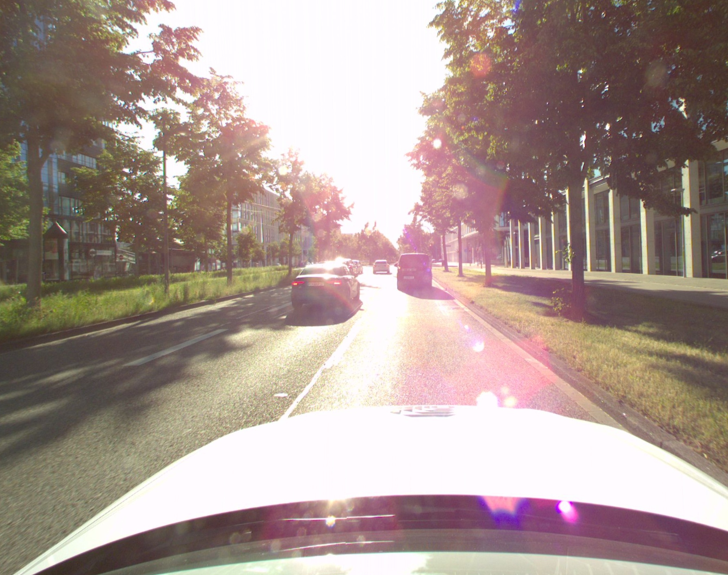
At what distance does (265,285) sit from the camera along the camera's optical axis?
21.4m

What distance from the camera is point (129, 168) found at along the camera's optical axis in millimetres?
28720

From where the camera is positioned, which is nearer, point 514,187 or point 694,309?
point 694,309

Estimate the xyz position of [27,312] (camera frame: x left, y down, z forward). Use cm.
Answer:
(730, 48, 991)

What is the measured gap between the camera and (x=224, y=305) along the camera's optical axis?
1413 cm

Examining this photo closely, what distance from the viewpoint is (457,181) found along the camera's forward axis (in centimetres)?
1806

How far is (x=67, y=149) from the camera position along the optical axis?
1009 cm

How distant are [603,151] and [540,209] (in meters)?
11.1

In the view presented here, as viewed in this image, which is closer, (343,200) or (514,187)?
(514,187)

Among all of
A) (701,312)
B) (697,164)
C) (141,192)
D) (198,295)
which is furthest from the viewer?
(141,192)

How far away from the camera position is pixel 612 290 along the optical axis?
14.2 m

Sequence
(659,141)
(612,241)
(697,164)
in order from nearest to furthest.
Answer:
(659,141)
(697,164)
(612,241)

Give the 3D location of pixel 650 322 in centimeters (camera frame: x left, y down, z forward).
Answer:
(-585, 73, 739)

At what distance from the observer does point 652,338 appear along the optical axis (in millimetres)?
5901

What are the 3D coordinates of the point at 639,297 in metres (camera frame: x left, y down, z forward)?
(-8.43, 0.34, 11.06)

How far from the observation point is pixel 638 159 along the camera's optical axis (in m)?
9.06

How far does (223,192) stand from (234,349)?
551 inches

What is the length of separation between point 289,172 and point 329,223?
33.6 ft

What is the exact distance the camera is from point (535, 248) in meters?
43.8

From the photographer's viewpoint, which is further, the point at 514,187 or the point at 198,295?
the point at 514,187

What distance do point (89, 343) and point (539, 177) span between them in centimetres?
1640

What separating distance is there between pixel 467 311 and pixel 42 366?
8.61 meters

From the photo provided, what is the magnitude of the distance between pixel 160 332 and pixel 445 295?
9.88 meters
